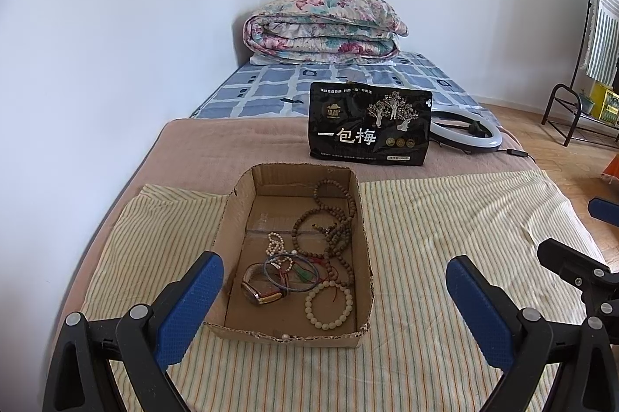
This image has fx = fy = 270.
1. 30cm wide hole, the black snack bag pass or not
(Y/N)
Y
2. From end to end, how long is the black snack bag?
around 23.4cm
3. For the watch and the open cardboard box, whose distance to the camera is larger?
the open cardboard box
4. The open cardboard box at [232, 218] to the folded floral quilt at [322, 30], how far?
around 102.0cm
5. From the camera's point of view, which is nearer: the black snack bag or the folded floral quilt?
the black snack bag
